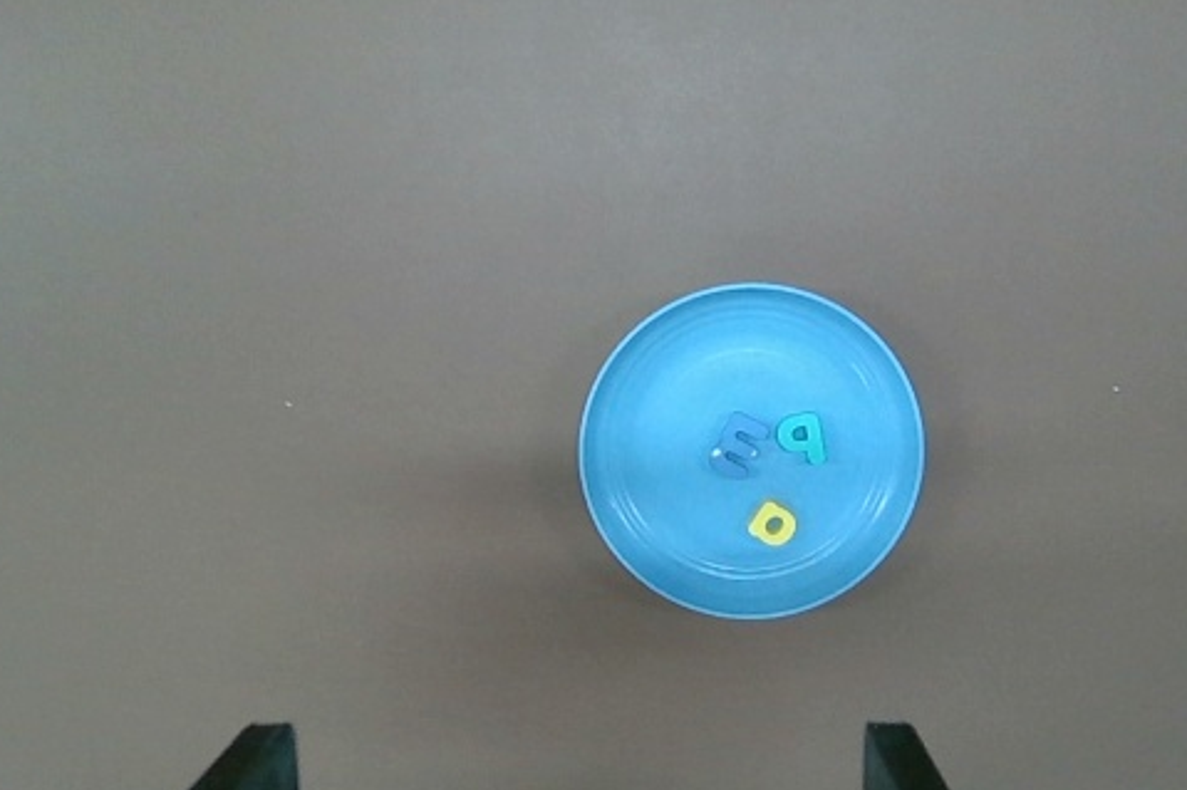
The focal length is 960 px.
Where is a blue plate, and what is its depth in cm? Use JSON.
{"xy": [749, 419], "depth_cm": 56.6}
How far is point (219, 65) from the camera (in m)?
0.557
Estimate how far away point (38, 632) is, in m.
0.615
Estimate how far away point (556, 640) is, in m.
0.599
